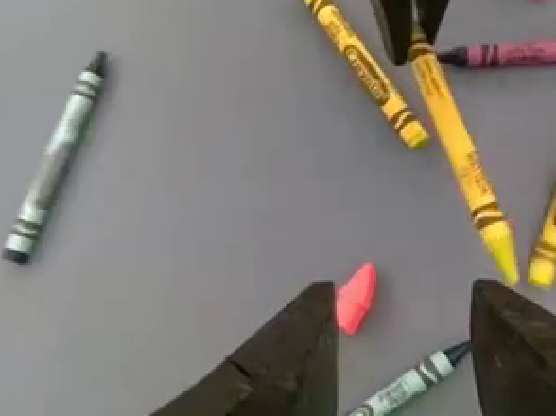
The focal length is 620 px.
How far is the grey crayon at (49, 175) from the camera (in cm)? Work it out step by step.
True size ≈ 9.3 cm
Endpoints: (13, 260), (104, 52)
Size in the image = √((104 − 13)² + (260 − 52)²) = 227 px
Distance from the camera = focal length × true size ÷ size in the image = 620 × 9.3 ÷ 227 = 25.4 cm
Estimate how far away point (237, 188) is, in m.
0.24
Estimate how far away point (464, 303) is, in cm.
22.1
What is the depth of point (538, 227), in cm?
22.4
